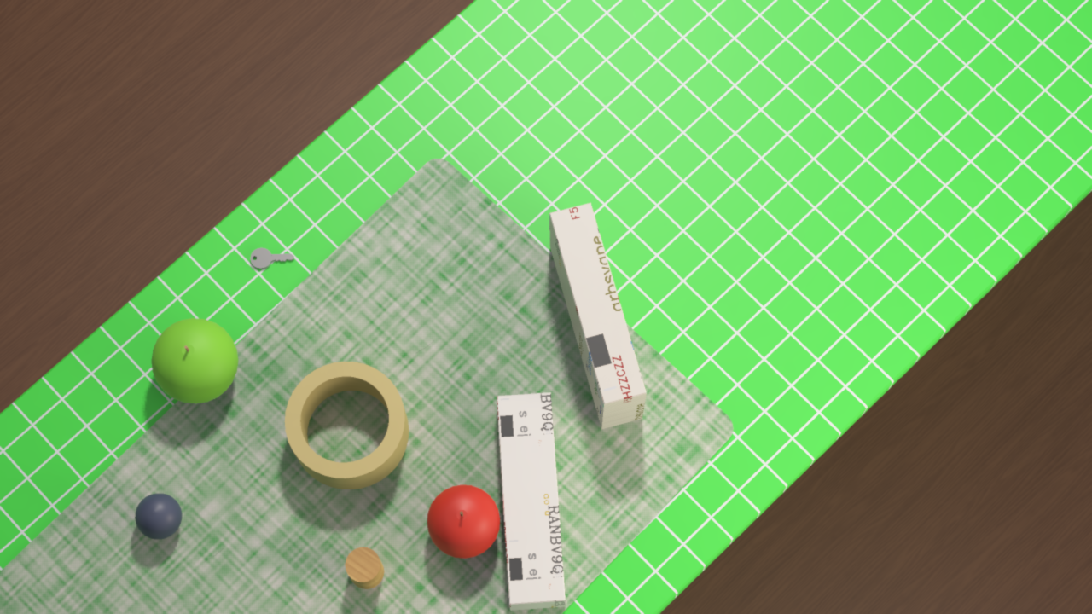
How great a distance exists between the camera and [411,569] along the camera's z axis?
5.629 feet

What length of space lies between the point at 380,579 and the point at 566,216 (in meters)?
0.350

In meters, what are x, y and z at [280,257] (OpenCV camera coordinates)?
(-0.240, -0.045, 1.797)

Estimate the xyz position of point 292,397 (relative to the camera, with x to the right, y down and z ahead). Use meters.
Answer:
(-0.218, 0.078, 1.711)

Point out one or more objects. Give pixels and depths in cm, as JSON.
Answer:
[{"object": "key", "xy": [267, 257], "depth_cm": 179.7}]

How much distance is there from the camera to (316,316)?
70.17 inches

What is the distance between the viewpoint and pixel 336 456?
68.70 inches

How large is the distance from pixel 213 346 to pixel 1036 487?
45.62 inches

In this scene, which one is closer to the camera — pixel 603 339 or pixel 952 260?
pixel 603 339

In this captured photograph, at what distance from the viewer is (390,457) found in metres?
1.698

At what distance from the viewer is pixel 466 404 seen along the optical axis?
5.767 feet

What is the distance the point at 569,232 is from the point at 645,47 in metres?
0.244

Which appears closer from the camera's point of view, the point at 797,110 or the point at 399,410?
the point at 399,410

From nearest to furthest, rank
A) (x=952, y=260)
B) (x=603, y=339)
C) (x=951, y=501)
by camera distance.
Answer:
(x=603, y=339), (x=952, y=260), (x=951, y=501)

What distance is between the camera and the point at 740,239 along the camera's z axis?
1803 millimetres

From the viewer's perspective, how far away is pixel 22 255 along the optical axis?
2.530 meters

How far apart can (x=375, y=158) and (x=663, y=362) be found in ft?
1.066

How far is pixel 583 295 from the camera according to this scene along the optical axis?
1.692 meters
